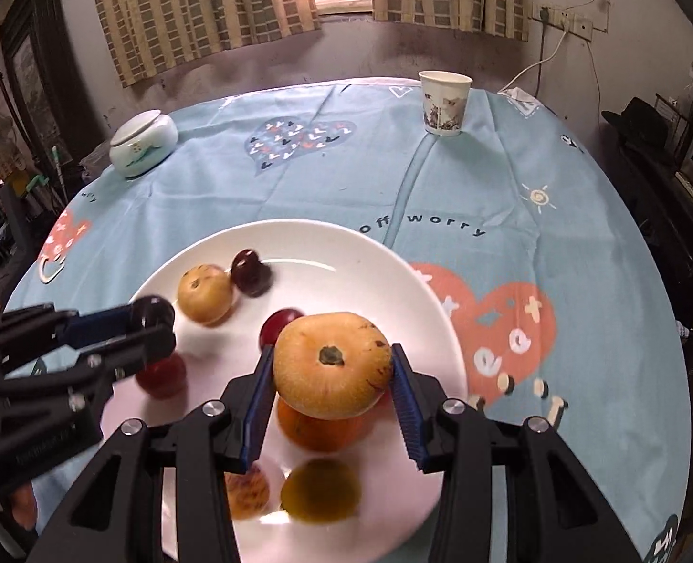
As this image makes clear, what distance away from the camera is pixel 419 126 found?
0.360 metres

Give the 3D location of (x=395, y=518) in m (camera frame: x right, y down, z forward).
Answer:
(0.027, 0.122, 0.113)

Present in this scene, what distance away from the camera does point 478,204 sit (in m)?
0.261

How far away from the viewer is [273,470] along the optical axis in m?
0.148

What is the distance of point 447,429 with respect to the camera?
71mm

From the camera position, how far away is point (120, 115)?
96.9cm

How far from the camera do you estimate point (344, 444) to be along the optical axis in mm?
134

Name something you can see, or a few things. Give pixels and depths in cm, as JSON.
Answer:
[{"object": "lidded jar", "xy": [143, 144], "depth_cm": 35.7}, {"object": "tan fruit", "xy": [333, 365], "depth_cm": 9.9}, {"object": "blue tablecloth", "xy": [506, 181], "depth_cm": 27.5}, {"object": "plate", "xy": [425, 310], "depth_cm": 17.6}, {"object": "paper cup", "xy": [445, 103], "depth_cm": 31.0}, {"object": "orange", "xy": [320, 432], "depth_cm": 12.8}]

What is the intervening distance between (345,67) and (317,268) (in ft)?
3.101

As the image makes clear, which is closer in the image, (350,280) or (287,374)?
(287,374)

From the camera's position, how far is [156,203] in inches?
12.90

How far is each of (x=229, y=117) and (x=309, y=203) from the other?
1.106 feet

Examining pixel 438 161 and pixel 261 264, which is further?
pixel 438 161

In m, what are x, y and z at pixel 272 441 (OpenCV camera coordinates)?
(-0.045, 0.100, 0.159)

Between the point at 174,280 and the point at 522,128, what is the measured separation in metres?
0.493

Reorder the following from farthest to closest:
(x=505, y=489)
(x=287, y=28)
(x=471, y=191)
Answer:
(x=287, y=28) > (x=471, y=191) > (x=505, y=489)

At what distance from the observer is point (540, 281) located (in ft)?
0.668
